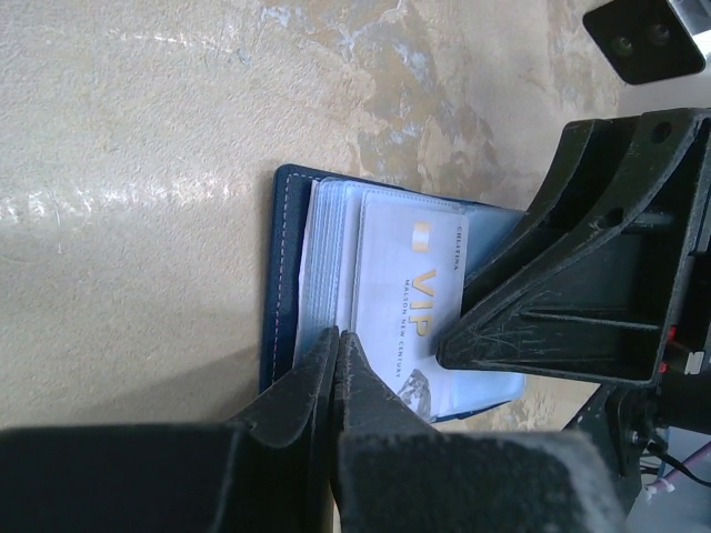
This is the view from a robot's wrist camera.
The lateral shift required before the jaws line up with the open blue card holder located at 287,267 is 0.016 metres to the left.
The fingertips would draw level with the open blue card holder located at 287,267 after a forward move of 0.015 metres.
